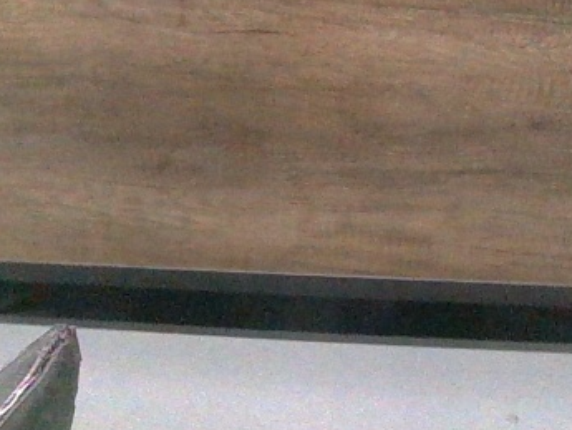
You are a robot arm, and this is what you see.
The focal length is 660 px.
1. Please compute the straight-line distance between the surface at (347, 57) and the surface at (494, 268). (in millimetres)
Approx. 292 mm
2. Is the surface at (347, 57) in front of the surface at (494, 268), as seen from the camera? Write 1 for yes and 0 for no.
1
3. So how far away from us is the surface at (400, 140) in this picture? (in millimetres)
Approx. 649 mm
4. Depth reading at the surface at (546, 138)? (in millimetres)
Approx. 635 mm
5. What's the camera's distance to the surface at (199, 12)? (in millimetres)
Approx. 596 mm
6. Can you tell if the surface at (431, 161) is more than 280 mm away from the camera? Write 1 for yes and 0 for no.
1
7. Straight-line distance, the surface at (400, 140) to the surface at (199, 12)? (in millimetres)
Approx. 227 mm
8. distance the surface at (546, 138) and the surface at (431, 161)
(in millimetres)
Approx. 111 mm
